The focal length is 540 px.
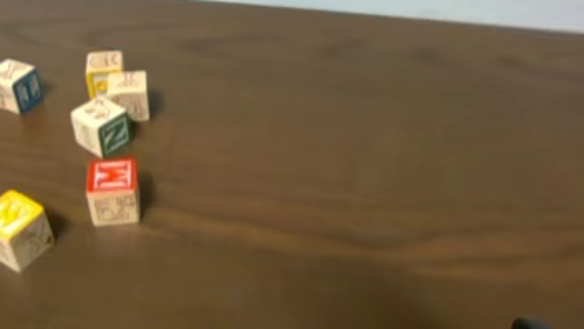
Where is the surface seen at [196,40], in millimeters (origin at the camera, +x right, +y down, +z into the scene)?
(-94, -120, 519)

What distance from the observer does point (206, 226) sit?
341mm

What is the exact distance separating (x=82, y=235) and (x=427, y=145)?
26.0cm

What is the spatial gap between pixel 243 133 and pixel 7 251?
191 mm

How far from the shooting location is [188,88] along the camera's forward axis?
0.46 m

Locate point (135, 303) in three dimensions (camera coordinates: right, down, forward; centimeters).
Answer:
(-8.8, 7.8, 29.4)

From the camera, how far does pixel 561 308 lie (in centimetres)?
32.2

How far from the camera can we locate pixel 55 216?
33.4 centimetres

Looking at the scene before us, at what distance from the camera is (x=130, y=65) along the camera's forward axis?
1.562 ft

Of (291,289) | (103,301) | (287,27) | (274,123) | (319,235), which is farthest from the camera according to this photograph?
(287,27)

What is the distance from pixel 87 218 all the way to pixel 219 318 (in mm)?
114

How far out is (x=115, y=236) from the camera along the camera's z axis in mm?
327

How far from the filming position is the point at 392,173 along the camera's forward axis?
397mm

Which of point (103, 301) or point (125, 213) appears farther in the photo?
point (125, 213)

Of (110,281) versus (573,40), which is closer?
(110,281)

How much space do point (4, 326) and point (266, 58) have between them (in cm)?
32.2

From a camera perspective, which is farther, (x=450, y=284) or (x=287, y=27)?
(x=287, y=27)

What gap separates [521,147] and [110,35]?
0.38 meters

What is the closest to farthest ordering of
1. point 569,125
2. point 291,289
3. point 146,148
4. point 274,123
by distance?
point 291,289 < point 146,148 < point 274,123 < point 569,125

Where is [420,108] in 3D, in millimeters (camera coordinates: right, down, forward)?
(104, -46, 460)

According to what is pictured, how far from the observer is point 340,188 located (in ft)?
1.25

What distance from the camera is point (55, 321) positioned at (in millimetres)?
279

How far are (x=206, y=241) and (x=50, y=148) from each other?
0.488 feet
